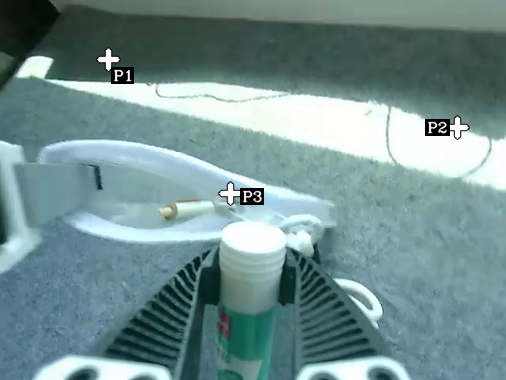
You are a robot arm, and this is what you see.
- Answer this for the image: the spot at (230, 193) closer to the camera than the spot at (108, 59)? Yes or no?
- yes
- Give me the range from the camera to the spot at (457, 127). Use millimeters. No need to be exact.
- around 357 millimetres
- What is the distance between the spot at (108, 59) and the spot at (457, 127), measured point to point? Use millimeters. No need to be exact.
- around 501 millimetres
